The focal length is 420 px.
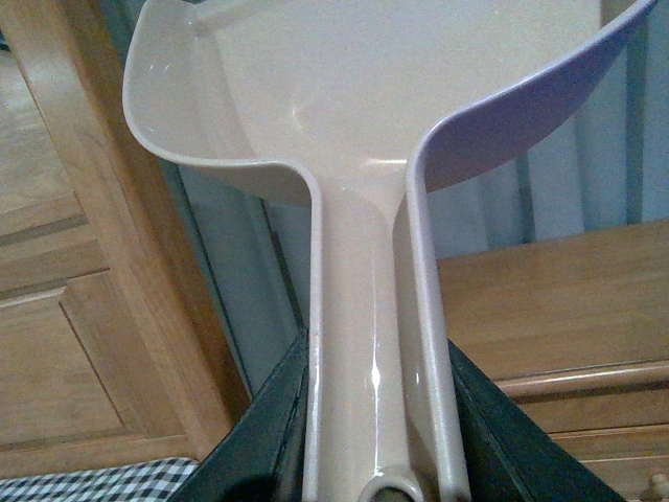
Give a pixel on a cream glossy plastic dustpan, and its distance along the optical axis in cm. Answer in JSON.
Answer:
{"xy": [366, 94], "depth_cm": 19.8}

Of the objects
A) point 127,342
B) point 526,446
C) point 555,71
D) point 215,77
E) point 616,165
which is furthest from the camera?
point 616,165

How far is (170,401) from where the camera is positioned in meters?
0.474

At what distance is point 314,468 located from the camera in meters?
0.074

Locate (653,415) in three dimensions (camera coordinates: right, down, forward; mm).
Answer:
(371, 184, 479)

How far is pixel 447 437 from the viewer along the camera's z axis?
2.80 inches

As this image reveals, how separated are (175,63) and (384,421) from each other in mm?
219

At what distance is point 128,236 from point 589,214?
2.608 ft

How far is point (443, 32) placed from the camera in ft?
0.621

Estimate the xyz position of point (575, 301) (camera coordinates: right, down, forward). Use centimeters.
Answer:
(35.1, 6.5, 60.2)

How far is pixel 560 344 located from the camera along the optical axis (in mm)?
521

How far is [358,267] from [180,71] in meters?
0.183

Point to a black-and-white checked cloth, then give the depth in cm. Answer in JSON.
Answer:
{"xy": [95, 484], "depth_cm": 50.8}

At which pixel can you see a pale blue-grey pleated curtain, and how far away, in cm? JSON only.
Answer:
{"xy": [544, 178], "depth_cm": 77.9}

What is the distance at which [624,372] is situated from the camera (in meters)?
0.456

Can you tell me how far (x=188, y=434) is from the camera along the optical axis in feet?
1.596

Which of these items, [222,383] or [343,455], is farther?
[222,383]

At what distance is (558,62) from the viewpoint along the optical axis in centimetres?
9.1

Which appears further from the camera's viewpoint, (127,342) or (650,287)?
(650,287)

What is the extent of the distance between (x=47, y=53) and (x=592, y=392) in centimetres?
64.3
